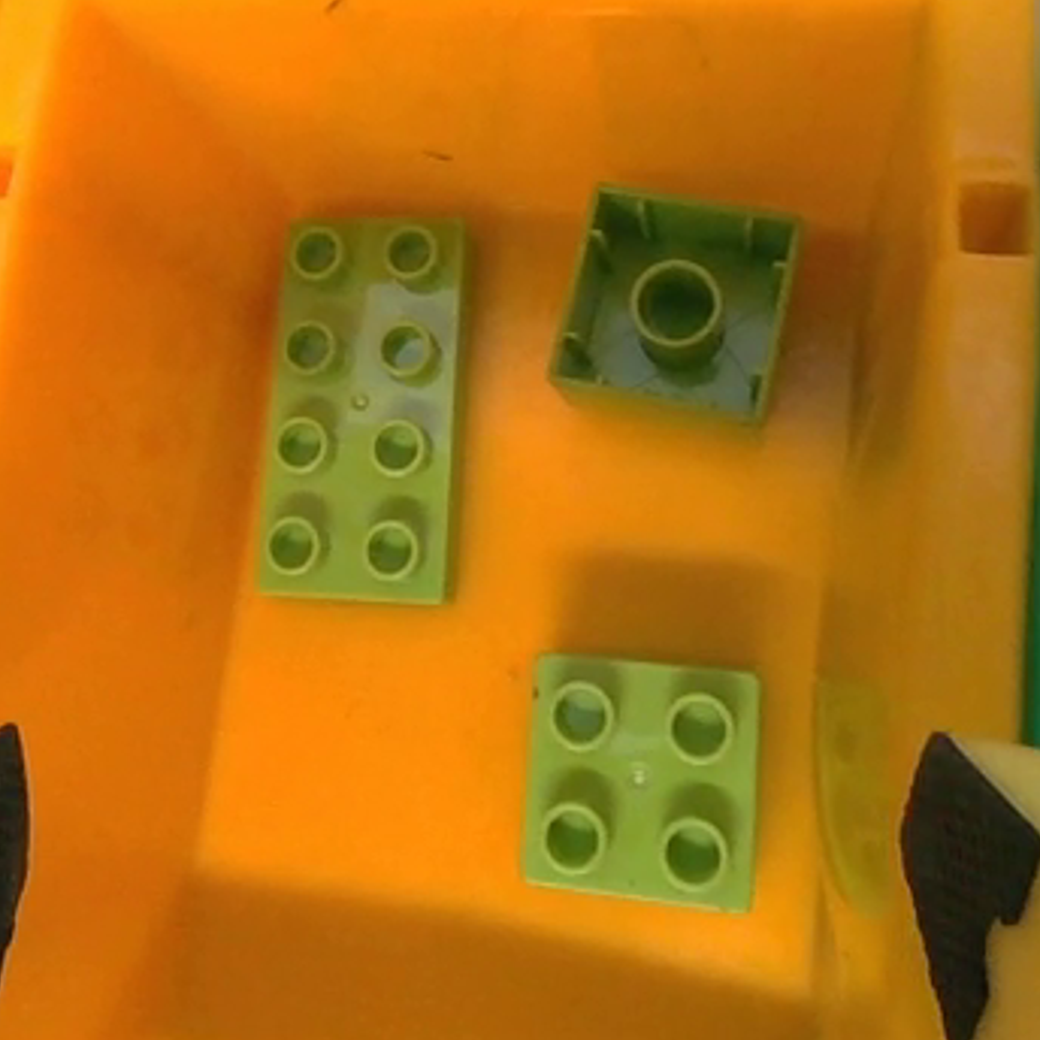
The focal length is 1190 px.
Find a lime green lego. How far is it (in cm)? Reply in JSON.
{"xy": [639, 748], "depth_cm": 16.4}
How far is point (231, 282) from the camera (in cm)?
19.4
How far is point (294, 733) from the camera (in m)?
0.196
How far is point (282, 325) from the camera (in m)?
0.201
